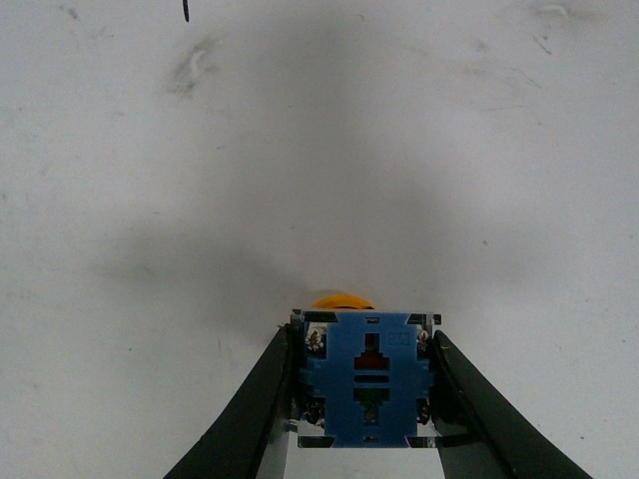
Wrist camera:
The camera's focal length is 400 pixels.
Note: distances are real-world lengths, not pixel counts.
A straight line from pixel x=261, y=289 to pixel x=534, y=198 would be 12.5cm long.
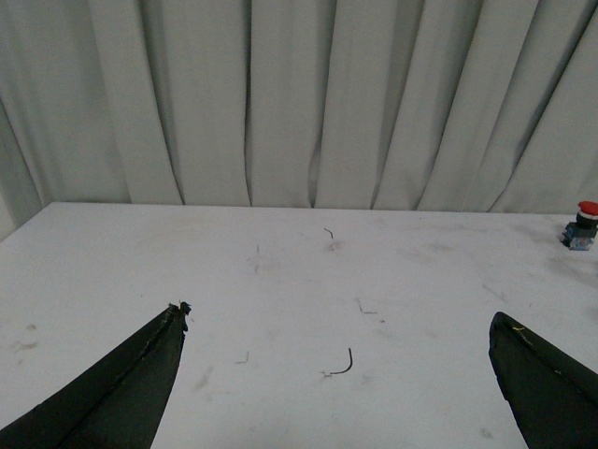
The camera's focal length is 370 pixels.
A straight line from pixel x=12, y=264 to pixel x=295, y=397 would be 45.4cm long.
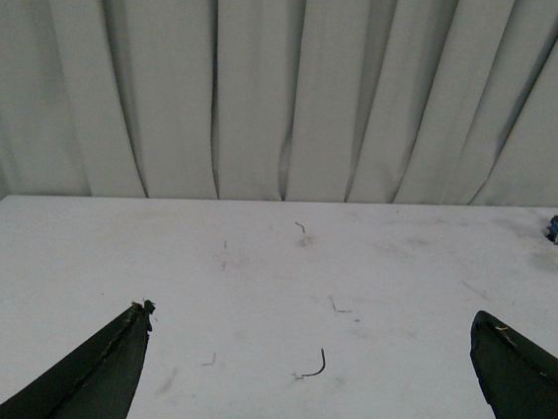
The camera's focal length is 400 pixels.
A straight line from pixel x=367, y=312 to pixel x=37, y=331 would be 37.3cm long.
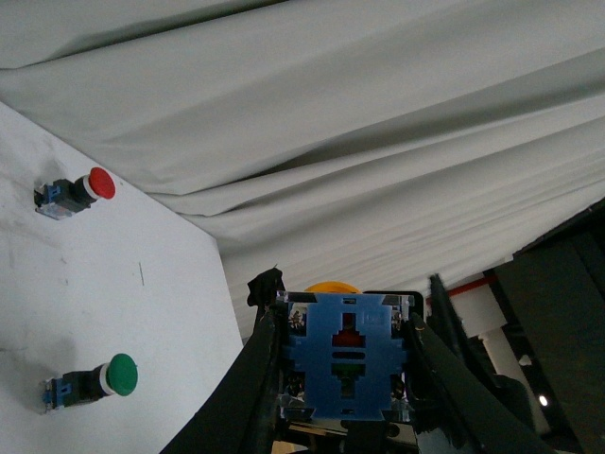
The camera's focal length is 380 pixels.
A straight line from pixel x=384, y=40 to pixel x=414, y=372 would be 46.3cm long.
